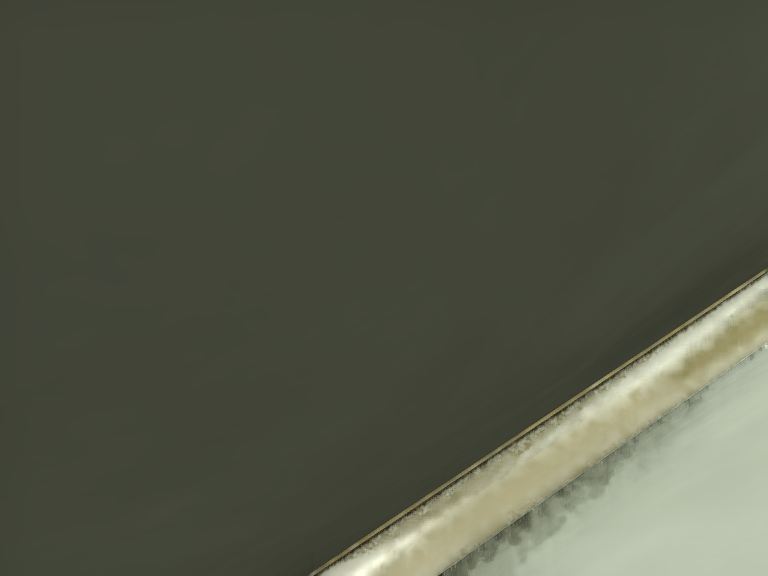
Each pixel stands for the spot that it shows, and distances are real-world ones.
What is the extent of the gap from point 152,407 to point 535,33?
18.2 cm

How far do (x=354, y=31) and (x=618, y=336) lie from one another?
67.9 cm

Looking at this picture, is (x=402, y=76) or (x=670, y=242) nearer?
(x=402, y=76)

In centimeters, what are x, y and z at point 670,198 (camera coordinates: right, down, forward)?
(20.1, -6.3, 27.6)

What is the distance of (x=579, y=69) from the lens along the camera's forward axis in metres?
0.134

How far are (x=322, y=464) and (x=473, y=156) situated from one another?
27.6cm

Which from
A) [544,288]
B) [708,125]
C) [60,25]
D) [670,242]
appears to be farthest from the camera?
[670,242]

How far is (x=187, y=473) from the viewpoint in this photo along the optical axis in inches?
8.20

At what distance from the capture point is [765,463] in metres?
0.228

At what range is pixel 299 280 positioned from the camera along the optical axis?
14.1cm

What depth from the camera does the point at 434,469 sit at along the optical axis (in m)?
0.683

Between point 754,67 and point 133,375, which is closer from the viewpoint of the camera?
point 133,375

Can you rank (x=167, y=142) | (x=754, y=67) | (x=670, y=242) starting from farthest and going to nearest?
1. (x=670, y=242)
2. (x=754, y=67)
3. (x=167, y=142)

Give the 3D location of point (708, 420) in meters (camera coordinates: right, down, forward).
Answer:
(0.416, 0.170, 0.506)

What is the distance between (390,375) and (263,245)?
0.509 feet

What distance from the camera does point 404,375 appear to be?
0.873 ft

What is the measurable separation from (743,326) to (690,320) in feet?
0.595

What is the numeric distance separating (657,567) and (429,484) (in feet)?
2.222

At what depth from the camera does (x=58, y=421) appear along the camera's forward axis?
0.131 metres

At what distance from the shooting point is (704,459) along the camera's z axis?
1.080 ft

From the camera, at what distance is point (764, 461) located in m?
0.232

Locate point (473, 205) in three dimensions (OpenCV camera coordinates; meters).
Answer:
(0.037, -0.034, 0.161)

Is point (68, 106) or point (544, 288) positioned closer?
point (68, 106)
